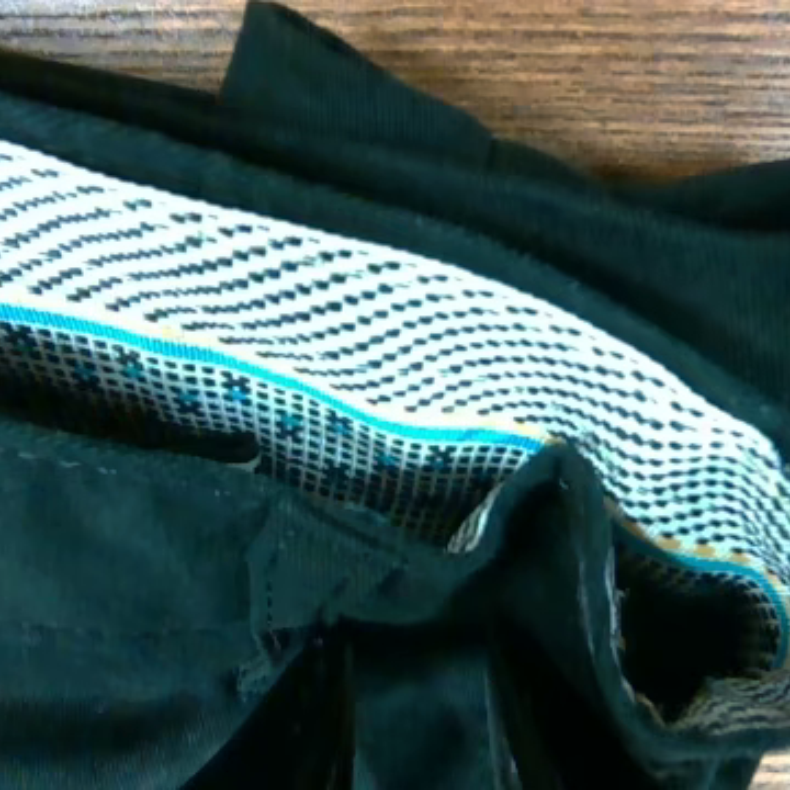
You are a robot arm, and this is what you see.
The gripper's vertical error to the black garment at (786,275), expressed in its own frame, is 5.0 cm up.
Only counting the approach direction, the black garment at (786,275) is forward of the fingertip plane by 0.8 cm.
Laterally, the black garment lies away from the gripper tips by 4.0 cm to the right.
